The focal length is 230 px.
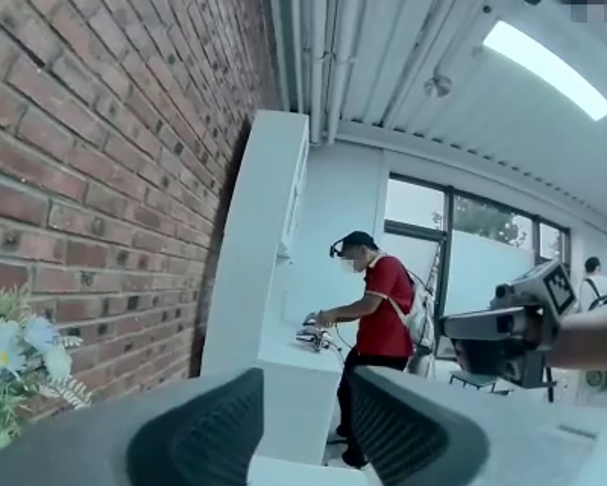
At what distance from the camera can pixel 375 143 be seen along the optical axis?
236.8cm

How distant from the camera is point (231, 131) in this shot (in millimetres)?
980

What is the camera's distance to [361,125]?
2389mm

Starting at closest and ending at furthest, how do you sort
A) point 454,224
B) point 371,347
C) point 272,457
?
point 272,457 < point 371,347 < point 454,224

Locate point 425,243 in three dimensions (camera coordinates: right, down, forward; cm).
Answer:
(148.9, -0.7, 258.5)

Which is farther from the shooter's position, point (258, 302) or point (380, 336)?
point (380, 336)

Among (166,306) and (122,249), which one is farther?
(166,306)

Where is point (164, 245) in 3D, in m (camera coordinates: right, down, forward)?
(-0.437, 0.002, 0.665)

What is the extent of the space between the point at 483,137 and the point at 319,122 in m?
1.842

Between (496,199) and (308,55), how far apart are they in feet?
9.784

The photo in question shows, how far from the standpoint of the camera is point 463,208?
262.4 centimetres

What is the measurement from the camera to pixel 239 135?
42.37 inches

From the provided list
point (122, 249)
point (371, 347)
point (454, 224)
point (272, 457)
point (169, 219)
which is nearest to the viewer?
point (122, 249)

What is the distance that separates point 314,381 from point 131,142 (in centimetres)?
101.9

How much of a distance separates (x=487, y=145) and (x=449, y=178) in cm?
61.4

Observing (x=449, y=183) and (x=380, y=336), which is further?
(x=449, y=183)

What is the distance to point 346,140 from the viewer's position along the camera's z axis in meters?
2.441

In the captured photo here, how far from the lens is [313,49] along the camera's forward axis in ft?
4.012

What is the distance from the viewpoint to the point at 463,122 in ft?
6.354

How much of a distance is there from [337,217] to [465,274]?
1803mm

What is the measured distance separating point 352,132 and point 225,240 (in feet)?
6.726

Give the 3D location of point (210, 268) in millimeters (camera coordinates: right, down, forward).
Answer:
(-437, 113, 1026)

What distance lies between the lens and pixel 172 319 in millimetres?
748
